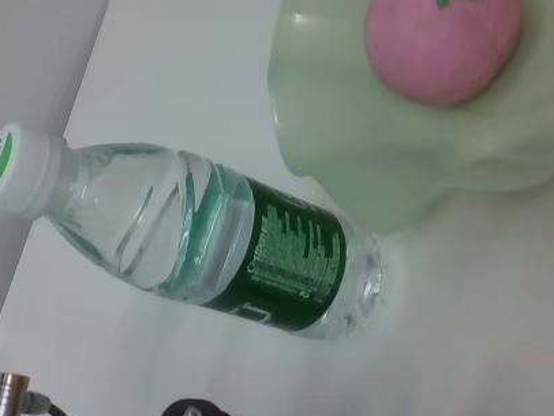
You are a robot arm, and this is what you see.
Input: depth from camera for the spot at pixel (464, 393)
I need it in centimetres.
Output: Roughly 33.1 centimetres.
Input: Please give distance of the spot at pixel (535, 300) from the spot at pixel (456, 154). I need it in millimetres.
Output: Somewhere around 75 millimetres.
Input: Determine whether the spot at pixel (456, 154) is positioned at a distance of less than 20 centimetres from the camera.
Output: no
